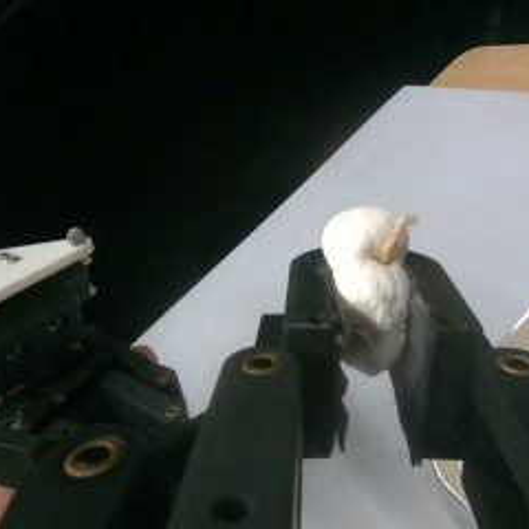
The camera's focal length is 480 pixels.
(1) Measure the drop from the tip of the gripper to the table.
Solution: roughly 0.162 m
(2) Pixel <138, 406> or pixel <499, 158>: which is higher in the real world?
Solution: pixel <138, 406>
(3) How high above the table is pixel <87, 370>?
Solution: roughly 0.142 m
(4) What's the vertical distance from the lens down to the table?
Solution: roughly 0.234 m
